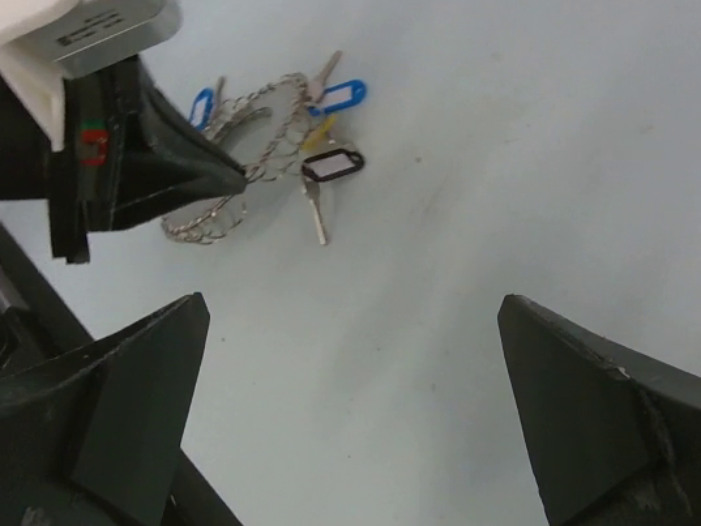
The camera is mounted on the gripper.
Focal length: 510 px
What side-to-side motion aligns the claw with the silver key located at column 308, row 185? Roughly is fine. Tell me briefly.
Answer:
I'd say 3 centimeters left.
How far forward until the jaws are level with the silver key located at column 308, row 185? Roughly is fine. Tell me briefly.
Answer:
Close to 18 centimeters.
